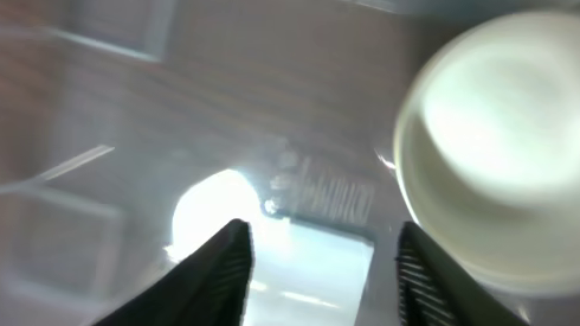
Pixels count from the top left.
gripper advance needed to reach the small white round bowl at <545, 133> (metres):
0.115
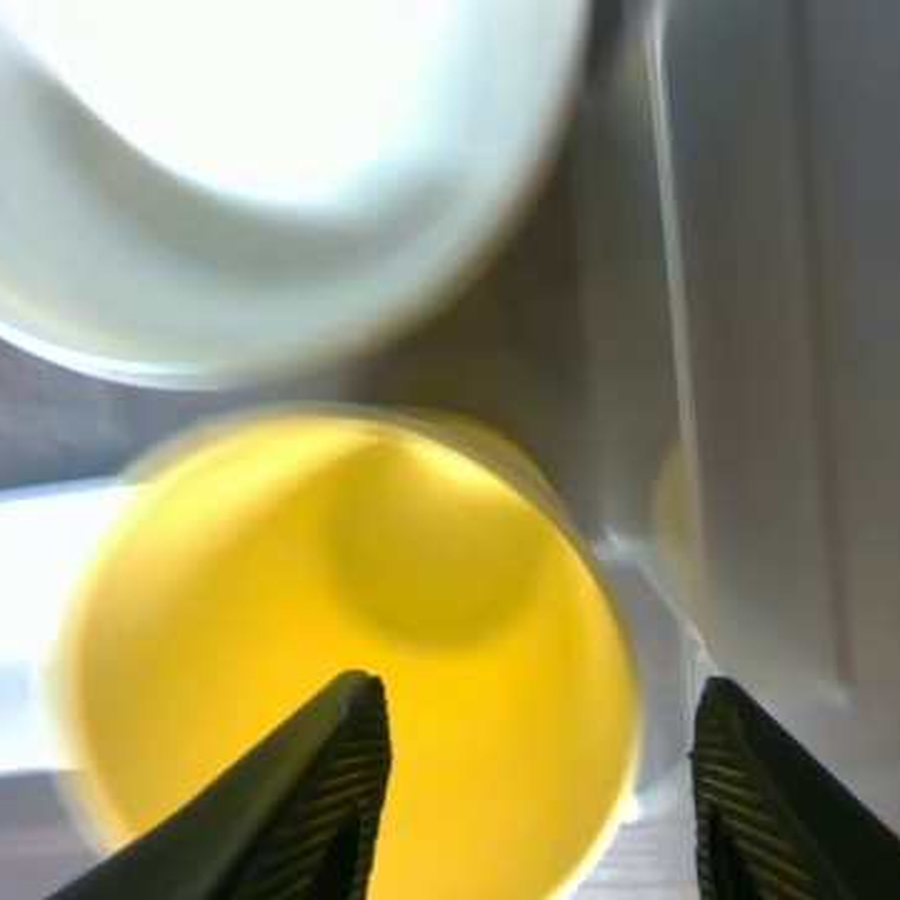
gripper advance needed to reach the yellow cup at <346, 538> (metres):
0.087
